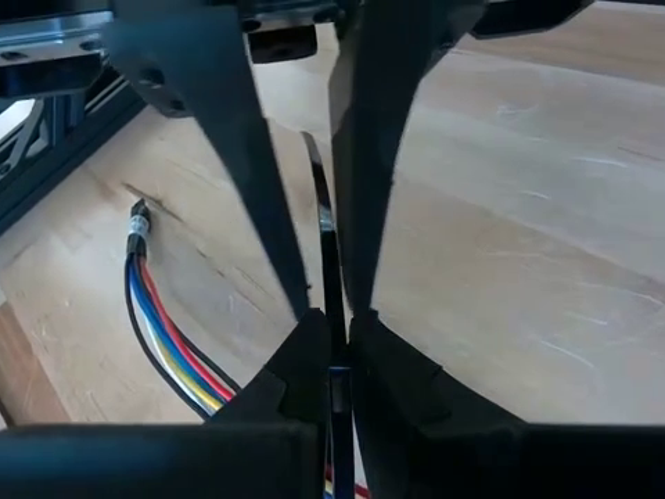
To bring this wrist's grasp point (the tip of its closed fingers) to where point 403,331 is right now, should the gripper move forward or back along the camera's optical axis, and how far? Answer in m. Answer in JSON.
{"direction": "forward", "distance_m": 0.055}

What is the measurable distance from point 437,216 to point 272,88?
0.152 metres

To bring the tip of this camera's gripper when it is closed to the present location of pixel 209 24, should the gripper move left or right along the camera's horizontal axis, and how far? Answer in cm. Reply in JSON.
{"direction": "left", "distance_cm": 2.8}

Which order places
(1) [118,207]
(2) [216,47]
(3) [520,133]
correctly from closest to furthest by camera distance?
1. (2) [216,47]
2. (3) [520,133]
3. (1) [118,207]

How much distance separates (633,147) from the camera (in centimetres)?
18.0

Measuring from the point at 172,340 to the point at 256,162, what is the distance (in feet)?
0.389

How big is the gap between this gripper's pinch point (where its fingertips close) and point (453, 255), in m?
0.082

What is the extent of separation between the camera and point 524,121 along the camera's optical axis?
0.204m

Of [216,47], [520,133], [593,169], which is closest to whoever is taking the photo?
[216,47]

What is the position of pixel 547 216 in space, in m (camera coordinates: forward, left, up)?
(0.174, -0.081, 0.012)

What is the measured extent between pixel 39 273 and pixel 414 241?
0.216 meters

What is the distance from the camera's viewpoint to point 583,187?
17.6 centimetres

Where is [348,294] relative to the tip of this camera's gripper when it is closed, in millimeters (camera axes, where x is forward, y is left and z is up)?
(4, -2, 8)

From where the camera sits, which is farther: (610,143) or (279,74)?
(279,74)

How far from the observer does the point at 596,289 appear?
154 mm

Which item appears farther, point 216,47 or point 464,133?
point 464,133

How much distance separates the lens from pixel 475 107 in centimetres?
21.8

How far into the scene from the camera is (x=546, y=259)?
0.165 m

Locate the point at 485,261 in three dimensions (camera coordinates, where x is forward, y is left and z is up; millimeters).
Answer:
(172, -57, -4)

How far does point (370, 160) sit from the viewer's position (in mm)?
107

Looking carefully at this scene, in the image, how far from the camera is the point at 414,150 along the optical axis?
0.704ft

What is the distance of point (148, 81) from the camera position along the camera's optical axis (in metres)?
0.109

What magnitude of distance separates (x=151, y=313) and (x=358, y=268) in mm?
129

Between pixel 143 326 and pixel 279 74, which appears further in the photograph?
pixel 279 74

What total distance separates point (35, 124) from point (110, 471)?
31.2 centimetres

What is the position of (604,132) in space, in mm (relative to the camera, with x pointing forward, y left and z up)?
(188, -109, 47)

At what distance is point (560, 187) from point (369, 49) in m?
0.115
